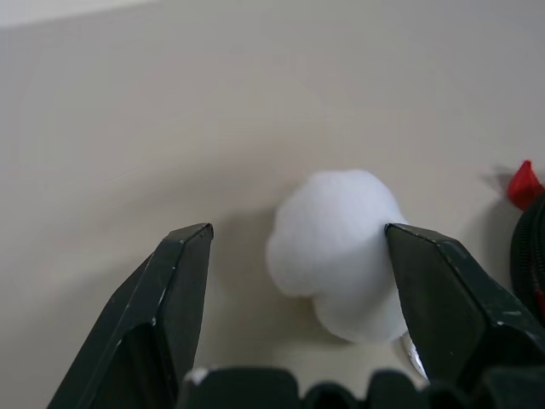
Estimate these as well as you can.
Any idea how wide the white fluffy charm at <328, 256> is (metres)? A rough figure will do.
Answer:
0.04 metres
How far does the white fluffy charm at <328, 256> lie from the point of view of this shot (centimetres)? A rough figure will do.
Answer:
10 centimetres
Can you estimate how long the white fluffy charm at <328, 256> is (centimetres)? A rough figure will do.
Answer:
5 centimetres
